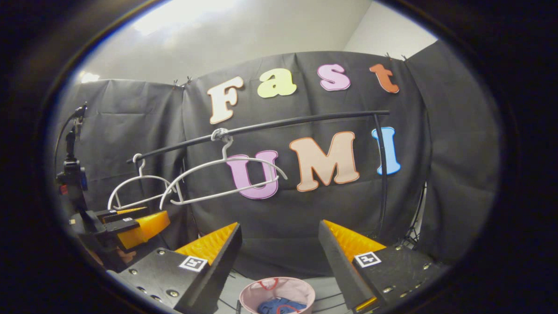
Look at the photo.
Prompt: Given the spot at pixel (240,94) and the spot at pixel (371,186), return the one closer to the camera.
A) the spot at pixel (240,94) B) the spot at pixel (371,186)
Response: B

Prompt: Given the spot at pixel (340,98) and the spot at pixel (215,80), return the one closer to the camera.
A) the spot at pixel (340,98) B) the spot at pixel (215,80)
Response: A

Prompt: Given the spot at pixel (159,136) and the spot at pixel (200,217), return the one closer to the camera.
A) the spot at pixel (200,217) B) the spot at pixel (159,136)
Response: B

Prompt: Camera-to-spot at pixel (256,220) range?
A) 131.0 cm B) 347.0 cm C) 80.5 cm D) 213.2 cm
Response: C

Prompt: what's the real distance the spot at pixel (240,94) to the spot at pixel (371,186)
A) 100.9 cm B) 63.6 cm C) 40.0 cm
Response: A

